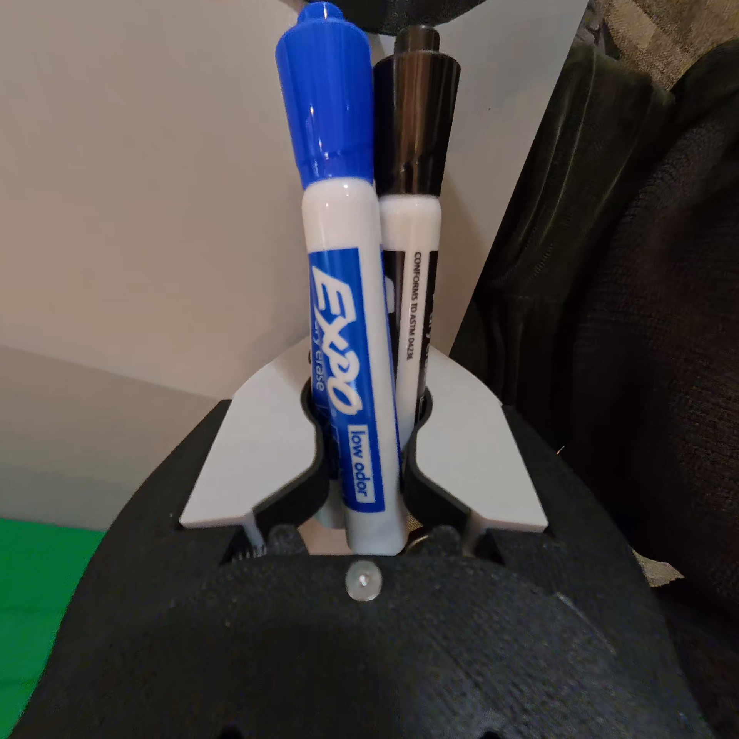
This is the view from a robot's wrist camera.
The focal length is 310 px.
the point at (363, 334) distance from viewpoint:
69 mm
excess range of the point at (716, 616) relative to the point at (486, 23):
31 mm
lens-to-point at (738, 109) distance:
227 mm
